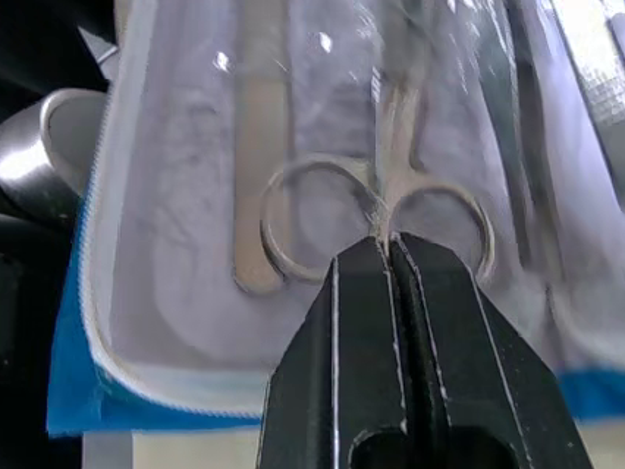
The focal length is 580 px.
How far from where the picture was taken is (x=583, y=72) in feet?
0.36

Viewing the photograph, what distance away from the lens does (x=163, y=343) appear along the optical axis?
0.10 meters

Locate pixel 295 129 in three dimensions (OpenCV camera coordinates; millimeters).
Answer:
(-3, -22, 120)

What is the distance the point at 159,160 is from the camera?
0.11 meters

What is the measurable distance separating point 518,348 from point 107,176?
0.255 feet

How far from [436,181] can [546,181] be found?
20mm

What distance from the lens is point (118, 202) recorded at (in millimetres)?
106

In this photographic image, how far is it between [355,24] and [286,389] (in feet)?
0.30

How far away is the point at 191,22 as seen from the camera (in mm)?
131

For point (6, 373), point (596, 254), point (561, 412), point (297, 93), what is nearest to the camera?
point (561, 412)

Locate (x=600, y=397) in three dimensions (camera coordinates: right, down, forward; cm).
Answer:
(4.5, 2.6, 9.0)

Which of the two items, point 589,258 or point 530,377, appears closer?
point 530,377

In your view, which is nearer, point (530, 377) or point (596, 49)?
point (530, 377)

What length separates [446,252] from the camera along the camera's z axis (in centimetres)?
8.8

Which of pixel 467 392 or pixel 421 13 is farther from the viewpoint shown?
pixel 421 13

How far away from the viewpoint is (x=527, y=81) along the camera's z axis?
0.370 ft

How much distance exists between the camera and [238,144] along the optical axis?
0.391 ft

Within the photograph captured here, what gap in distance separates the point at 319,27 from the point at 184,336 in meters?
0.07

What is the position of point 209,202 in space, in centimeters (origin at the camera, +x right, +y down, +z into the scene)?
(-2.0, -0.6, 11.3)

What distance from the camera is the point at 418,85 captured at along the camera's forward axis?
0.12m

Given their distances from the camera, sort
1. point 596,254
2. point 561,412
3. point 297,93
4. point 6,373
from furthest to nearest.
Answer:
point 6,373 → point 297,93 → point 596,254 → point 561,412

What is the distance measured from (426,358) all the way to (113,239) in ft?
0.20

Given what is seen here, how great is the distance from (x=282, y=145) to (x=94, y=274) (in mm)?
44
